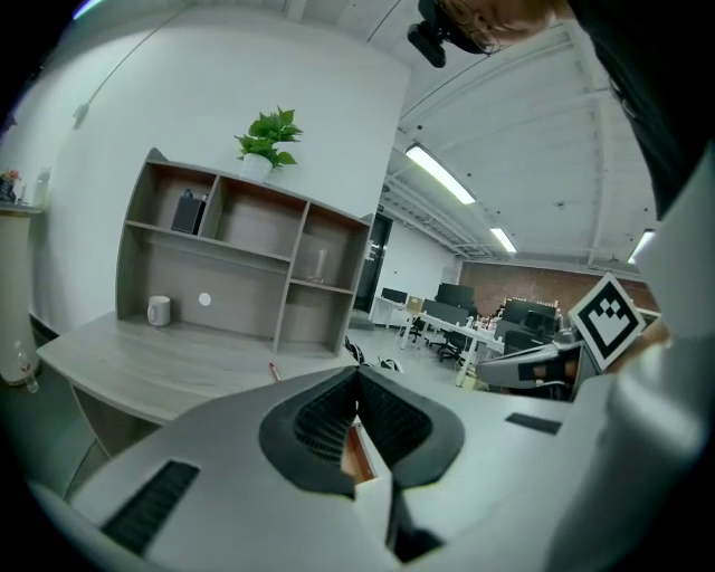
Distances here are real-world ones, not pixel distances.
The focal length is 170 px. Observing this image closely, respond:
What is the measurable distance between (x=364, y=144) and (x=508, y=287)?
5036 millimetres

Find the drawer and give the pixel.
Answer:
(361,454)

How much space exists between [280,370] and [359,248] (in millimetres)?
523

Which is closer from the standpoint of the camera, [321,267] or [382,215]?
[321,267]

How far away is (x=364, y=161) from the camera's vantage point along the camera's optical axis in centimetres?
70.4

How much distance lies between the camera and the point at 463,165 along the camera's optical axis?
1.733 meters

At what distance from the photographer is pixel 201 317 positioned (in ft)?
1.674

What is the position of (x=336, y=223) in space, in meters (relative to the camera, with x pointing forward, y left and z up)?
(0.686, 0.084, 0.262)

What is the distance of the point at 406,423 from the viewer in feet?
0.198

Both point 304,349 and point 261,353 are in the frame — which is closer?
point 261,353

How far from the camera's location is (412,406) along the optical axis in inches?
2.30

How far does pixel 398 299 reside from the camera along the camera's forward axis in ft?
10.577

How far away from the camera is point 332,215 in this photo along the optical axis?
59.2cm

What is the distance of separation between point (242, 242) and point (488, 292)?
18.033ft

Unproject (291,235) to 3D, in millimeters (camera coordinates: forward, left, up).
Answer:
(616, 255, 197)

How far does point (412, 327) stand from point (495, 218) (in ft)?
9.374

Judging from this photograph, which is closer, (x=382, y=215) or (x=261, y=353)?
(x=261, y=353)

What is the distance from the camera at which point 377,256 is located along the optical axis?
3824mm
